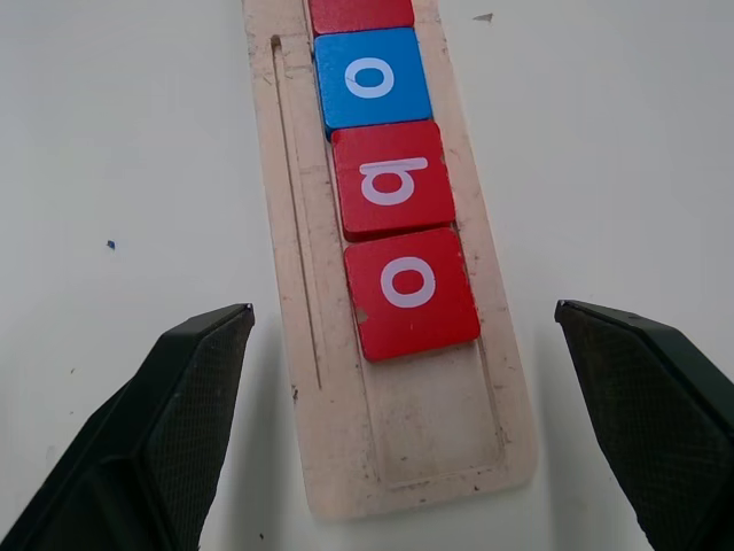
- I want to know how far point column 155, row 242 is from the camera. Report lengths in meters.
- approximately 0.126 m
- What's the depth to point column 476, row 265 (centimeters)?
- approximately 11.4 cm
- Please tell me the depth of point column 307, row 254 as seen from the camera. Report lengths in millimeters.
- approximately 113 mm
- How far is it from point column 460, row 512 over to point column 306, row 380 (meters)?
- approximately 0.048 m
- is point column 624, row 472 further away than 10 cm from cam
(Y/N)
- N
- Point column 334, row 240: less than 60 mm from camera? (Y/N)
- N
